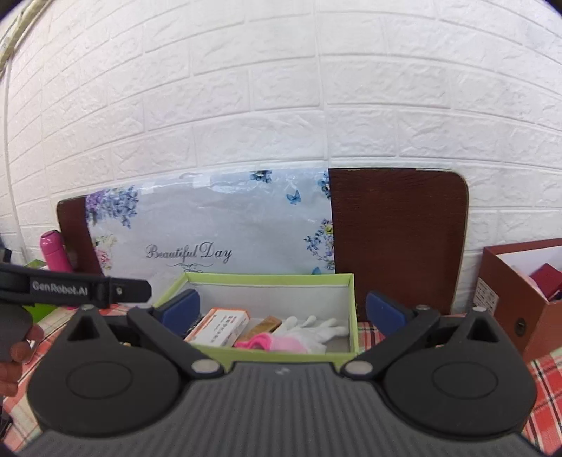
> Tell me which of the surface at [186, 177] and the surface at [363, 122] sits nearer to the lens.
Of the surface at [186, 177] and the surface at [363, 122], the camera is closer to the surface at [363, 122].
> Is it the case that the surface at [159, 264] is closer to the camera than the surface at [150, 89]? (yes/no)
no
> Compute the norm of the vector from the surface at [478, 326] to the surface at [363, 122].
The distance separating the surface at [478, 326] and the surface at [363, 122] is roughly 318 millimetres.
